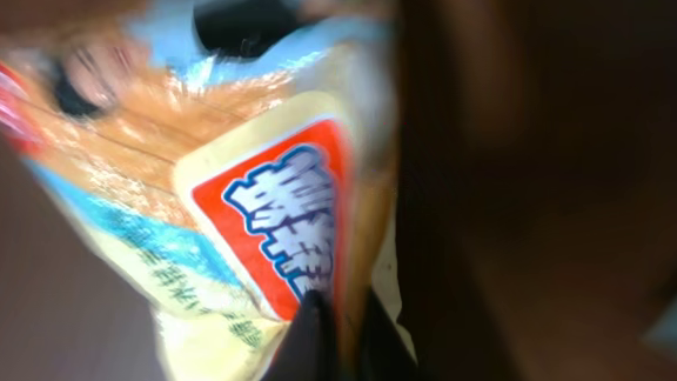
(1) Using depth, how far is the point at column 664, row 253 from the point at column 276, row 232 (inches)? A rough figure will do.
Solution: 5
(2) Depth to the point at column 664, row 253, please. Answer in inches. A rough figure will do.
Solution: 5
(3) the depth at the point at column 400, row 228 (inches)? A rough figure will do.
Solution: 5
